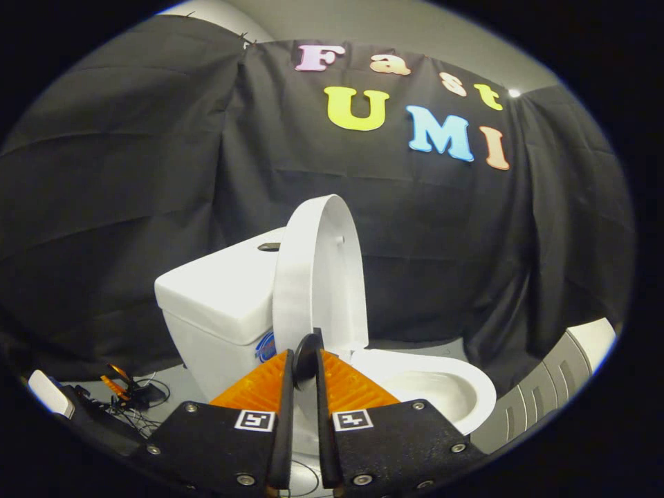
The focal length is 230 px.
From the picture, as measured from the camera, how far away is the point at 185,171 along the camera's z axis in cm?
77.9

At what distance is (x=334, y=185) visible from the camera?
98.9 centimetres

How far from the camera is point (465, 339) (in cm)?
103.6

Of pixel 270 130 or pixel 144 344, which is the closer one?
pixel 144 344

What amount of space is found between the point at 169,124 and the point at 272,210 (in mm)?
685

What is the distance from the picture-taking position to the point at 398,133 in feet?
3.112

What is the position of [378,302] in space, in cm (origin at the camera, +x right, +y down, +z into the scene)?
(22.8, 29.1, 104.4)

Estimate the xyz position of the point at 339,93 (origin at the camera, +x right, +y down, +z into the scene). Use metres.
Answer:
(0.069, -0.953, 0.932)

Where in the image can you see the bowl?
(447, 387)

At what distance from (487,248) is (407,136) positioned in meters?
0.759

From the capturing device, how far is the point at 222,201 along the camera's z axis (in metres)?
0.977

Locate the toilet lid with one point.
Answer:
[320,277]

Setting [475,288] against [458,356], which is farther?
[475,288]

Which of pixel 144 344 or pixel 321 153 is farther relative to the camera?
pixel 321 153

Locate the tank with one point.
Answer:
[219,294]

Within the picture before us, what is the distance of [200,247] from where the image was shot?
918 millimetres

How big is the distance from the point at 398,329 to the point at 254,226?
91.8cm

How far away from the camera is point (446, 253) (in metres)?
0.997

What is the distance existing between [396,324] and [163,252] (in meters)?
1.144

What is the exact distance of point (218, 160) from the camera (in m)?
0.939
